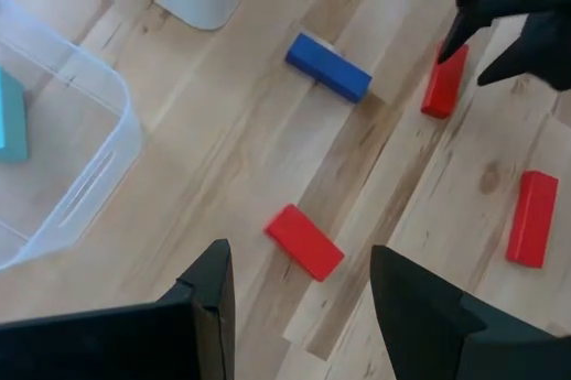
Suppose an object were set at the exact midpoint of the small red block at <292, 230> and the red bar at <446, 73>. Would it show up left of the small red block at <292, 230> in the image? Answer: no
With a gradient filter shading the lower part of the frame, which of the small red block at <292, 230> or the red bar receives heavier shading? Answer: the small red block
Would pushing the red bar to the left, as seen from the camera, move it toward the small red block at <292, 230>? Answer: yes
